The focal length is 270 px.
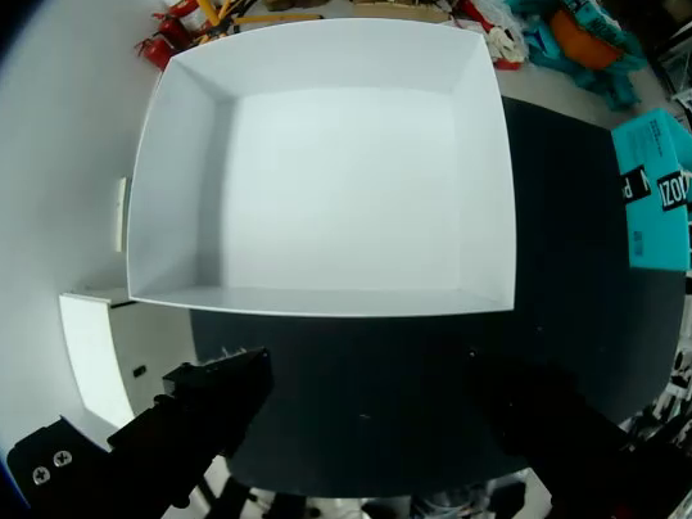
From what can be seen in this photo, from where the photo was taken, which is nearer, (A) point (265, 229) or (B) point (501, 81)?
(A) point (265, 229)

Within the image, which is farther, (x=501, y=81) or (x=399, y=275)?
(x=501, y=81)

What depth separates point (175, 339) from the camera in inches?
28.18

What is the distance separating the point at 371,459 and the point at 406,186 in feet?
1.36

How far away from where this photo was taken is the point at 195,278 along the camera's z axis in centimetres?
35.5

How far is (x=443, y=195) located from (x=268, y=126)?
0.26 metres

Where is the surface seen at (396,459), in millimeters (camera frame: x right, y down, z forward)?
(73, 321, 344)

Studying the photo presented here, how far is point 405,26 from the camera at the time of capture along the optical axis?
0.21 m

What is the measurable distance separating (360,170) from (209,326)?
310mm

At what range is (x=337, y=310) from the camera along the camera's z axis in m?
0.22

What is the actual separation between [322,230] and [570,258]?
384 millimetres

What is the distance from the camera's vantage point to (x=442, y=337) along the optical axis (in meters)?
0.34

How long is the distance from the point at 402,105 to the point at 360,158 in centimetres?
10.3

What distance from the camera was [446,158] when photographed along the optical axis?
1.091 ft

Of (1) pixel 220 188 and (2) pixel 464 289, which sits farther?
(1) pixel 220 188

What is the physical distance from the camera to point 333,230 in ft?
1.13

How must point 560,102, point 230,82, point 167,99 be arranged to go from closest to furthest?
point 167,99 → point 230,82 → point 560,102

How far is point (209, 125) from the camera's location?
1.150ft

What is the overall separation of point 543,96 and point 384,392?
1.57 m

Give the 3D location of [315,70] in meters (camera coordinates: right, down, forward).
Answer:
(-0.046, -0.253, 0.299)

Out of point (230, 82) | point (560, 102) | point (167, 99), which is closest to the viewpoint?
point (167, 99)

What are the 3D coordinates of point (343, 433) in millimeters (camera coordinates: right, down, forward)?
(-8, 261, 349)

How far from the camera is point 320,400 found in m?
0.35
